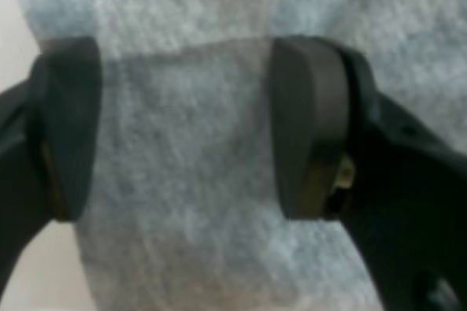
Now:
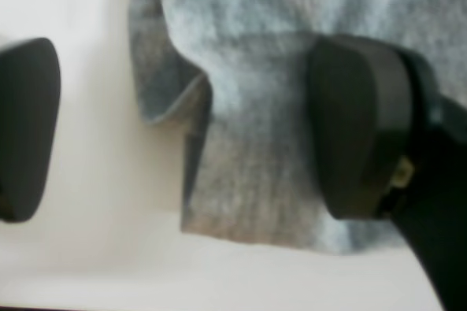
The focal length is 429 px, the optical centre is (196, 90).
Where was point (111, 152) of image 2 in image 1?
[66, 281]
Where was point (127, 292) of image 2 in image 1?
out of view
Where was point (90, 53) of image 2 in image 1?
hidden
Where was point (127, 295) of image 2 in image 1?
out of view
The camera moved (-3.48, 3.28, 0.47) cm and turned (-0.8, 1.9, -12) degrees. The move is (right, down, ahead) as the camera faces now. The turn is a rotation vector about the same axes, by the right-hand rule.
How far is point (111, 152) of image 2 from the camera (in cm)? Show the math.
Match in image 1: (66, 281)
Lens distortion: small
With the camera's turn undone = (66, 281) rotated by (0.8, -1.9, 12) degrees = (15, 243)
Disparity in x = 15 - 111 = -96 px
Pixels from centre = 15 - 196 = -181 px
Depth = (focal length · move right - pixels from centre · move ahead) / disparity = (429 · (-3.48) - (-181) · 0.47) / (-96) = (-1492.92 - (-85.07)) / (-96) = -1407.85 / (-96) = 14.7 cm
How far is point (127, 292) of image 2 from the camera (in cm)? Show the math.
Match in image 1: out of view, so can't triangulate
Depth by eye ≈ 15.5 cm
